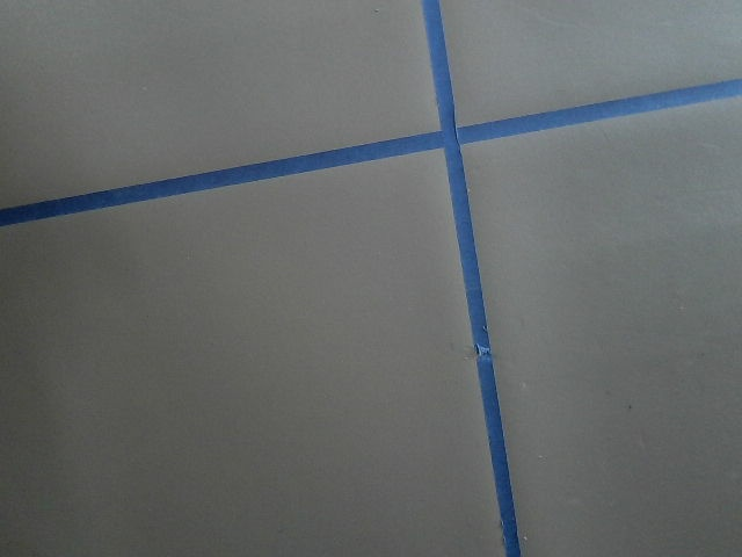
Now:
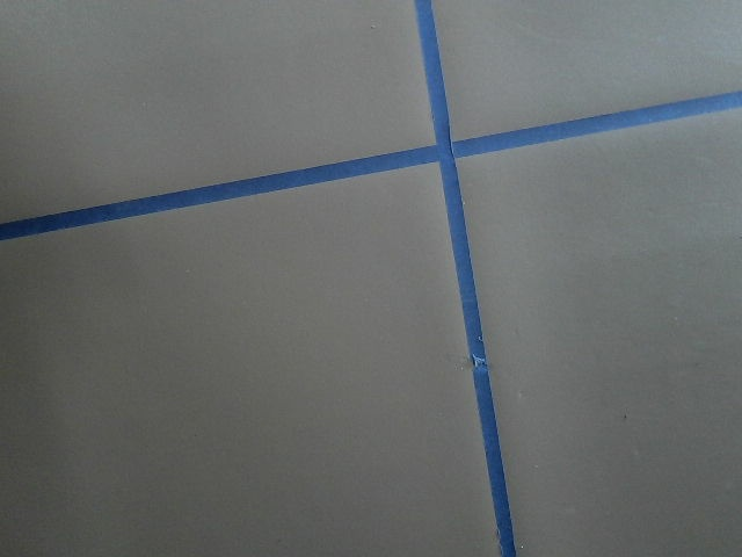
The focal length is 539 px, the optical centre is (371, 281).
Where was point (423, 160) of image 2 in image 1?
[428, 146]
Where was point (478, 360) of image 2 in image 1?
[482, 349]
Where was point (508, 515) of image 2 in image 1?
[511, 506]
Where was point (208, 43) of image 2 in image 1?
[209, 26]
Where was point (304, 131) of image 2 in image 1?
[307, 116]
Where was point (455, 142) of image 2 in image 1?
[459, 128]
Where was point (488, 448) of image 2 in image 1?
[492, 438]
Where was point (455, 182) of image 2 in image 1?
[459, 169]
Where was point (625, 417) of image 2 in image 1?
[630, 407]
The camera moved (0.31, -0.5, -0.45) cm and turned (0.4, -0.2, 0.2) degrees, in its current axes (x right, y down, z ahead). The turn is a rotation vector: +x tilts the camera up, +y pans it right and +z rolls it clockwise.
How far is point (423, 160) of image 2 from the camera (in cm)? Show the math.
In image 1: (428, 146)
Lens distortion: small
With the camera's turn undone = (428, 146) rotated by (-0.4, 0.2, -0.2) degrees = (429, 150)
Disparity in y = 150 - 160 = -10 px
Pixels from centre = 150 - 281 = -131 px
Depth = (focal length * move down - pixels from centre * move ahead) / disparity = (539 * (-0.5) - (-131) * (-0.45)) / (-10) = (-269.5 - 58.95) / (-10) = -328.45 / (-10) = 32.8 cm
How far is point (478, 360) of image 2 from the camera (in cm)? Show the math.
In image 1: (482, 349)
Lens distortion: small
With the camera's turn undone = (482, 349) rotated by (-0.4, 0.2, -0.2) degrees = (484, 352)
Disparity in y = 352 - 360 = -8 px, too small to triangulate
Depth ~ 34.3 cm
